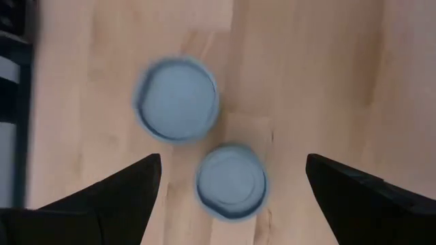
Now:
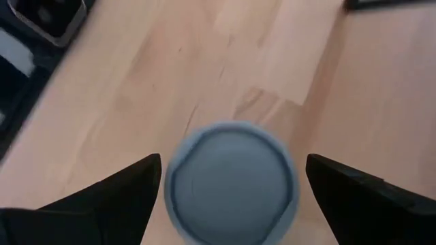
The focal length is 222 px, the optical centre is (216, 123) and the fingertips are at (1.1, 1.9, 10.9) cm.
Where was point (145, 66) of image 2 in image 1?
[100, 37]
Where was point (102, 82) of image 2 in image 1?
[73, 62]
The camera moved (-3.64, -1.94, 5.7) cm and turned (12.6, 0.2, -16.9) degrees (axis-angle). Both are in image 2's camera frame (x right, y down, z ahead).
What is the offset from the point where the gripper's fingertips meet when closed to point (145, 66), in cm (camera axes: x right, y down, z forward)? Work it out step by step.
In image 1: (100, 37)
Lens distortion: small
Without the rotation = (100, 37) rotated by (-12.6, -0.2, 16.9) degrees = (128, 61)
Disparity in x = 128 - 145 = -17 px
Pixels from centre = 128 - 216 = -88 px
Depth = (focal length · move right - pixels from centre · move ahead) / disparity = (222 · (-3.64) - (-88) · 5.7) / (-17) = (-808.08 - (-501.6)) / (-17) = -306.48 / (-17) = 18.0 cm
Right of the camera = (x - centre x) · depth / focal length = (145 - 216) · 18.0 / 222 = -5.8 cm
Down from the camera = (y - centre y) · depth / focal length = (66 - 123) · 18.0 / 222 = -4.6 cm
From the fingertips = (right, down, depth) - fingertips = (-5.8, -4.6, 18.0) - (1.1, 1.9, 10.9) = (-6.9, -6.5, 7.1) cm
Between the fingers? no
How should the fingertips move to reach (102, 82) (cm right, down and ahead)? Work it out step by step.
In image 1: (73, 62)
Lens distortion: small
Without the rotation = (73, 62) rotated by (-12.6, -0.2, 16.9) degrees = (95, 75)
Disparity in x = 95 - 102 = -7 px, too small to triangulate
Depth by eye ≈ 17.9 cm
Right of the camera = (x - centre x) · depth / focal length = (102 - 216) · 17.9 / 222 = -9.2 cm
Down from the camera = (y - centre y) · depth / focal length = (82 - 123) · 17.9 / 222 = -3.3 cm
From the fingertips = (right, down, depth) - fingertips = (-9.2, -3.3, 17.9) - (1.1, 1.9, 10.9) = (-10.3, -5.2, 7.0) cm
Between the fingers? no
